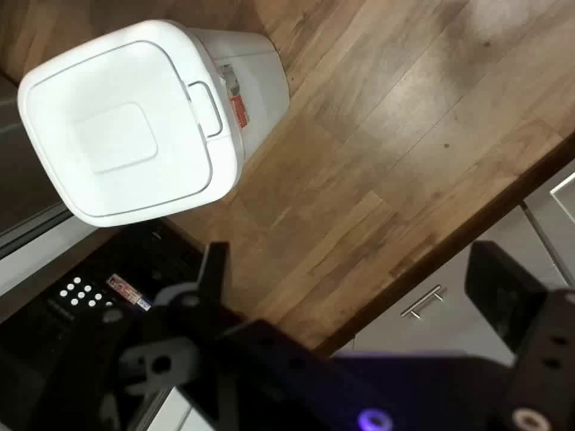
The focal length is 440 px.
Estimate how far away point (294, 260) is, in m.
1.452
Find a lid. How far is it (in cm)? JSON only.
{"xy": [114, 129], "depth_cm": 74.9}
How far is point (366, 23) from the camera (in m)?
1.111
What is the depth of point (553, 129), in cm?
110.4
